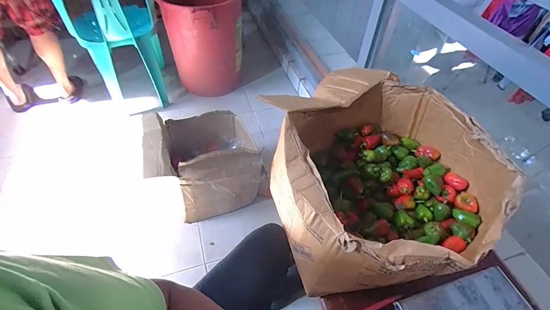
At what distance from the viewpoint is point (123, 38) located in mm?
1344

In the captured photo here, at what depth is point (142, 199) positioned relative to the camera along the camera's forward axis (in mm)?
2186

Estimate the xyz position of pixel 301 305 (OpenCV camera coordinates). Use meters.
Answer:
(0.089, 0.512, 1.001)

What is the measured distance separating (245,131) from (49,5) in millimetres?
1076

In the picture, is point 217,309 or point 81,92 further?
point 81,92

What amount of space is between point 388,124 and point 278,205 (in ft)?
1.426

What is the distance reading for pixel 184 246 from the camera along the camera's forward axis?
3.951ft

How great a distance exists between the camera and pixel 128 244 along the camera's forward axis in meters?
2.253

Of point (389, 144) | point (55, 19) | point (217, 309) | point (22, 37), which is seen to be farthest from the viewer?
point (22, 37)

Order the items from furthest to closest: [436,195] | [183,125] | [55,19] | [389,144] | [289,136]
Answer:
[55,19] → [183,125] → [389,144] → [436,195] → [289,136]

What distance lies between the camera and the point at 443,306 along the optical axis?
519 millimetres

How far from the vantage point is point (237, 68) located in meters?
1.823

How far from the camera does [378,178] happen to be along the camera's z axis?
2.508 ft

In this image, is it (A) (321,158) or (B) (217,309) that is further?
(A) (321,158)

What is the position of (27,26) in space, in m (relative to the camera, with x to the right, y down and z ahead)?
(-1.189, -0.619, 1.414)

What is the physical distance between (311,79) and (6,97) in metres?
1.721

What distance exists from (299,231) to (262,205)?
2.350ft

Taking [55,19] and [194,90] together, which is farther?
[194,90]

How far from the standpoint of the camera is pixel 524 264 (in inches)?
40.70

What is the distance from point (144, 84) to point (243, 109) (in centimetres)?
68.1

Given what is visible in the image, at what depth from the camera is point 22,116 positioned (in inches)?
68.95

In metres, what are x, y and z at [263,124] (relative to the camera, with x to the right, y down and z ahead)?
(-0.065, -0.172, 1.657)

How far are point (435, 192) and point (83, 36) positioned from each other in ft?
5.287
